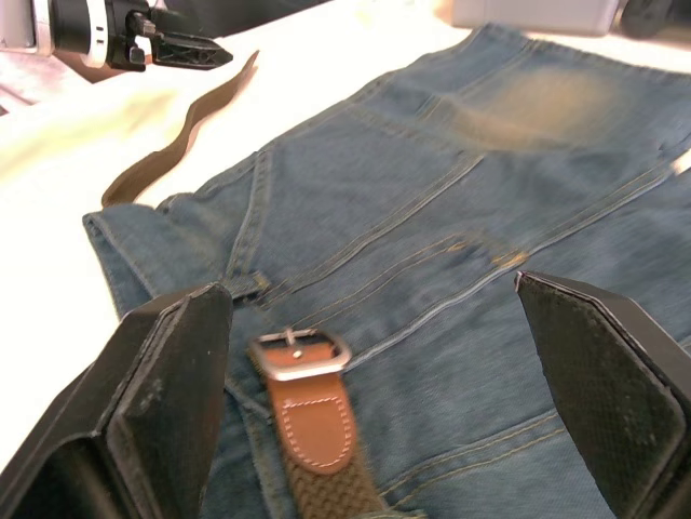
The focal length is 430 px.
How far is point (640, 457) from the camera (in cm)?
6.2
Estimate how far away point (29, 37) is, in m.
0.296
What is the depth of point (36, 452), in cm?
5.4
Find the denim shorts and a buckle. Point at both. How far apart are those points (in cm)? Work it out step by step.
Denim shorts: at (380, 226), depth: about 27.8 cm
Buckle: at (335, 364), depth: about 17.7 cm
Gap across the image: about 7.0 cm
Depth gap = 27.8 - 17.7 = 10.1 cm
Total distance = sqrt(gap across the image^2 + depth gap^2) = sqrt(7.0^2 + 10.1^2) = 12.3 cm
